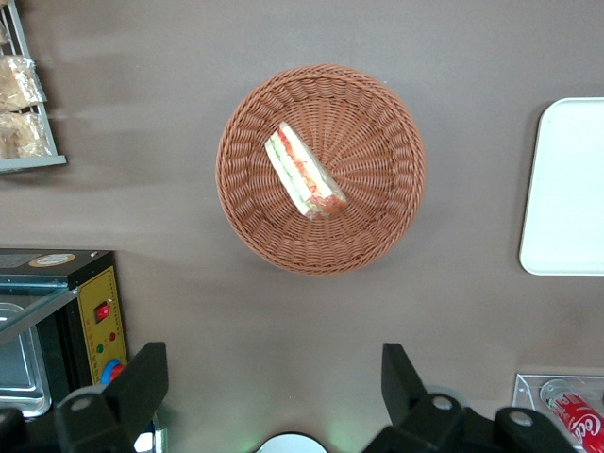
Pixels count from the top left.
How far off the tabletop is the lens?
The camera is 0.571 metres above the tabletop.

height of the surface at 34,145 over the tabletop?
Measured up from the tabletop, the surface at 34,145 is at 0.040 metres.

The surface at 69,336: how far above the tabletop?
Measured up from the tabletop, the surface at 69,336 is at 0.132 metres.

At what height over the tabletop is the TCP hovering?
To bring its tips level with the tabletop, the hand must descend 0.427 metres.

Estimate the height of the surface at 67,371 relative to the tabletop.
The surface at 67,371 is 0.134 metres above the tabletop.

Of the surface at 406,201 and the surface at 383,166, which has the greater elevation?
The one that's higher is the surface at 406,201.

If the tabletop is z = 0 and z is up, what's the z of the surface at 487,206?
Measured up from the tabletop, the surface at 487,206 is at 0.000 metres.

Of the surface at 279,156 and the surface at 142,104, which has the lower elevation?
The one that's lower is the surface at 142,104.

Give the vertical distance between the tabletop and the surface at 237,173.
Measured up from the tabletop, the surface at 237,173 is at 0.032 metres.

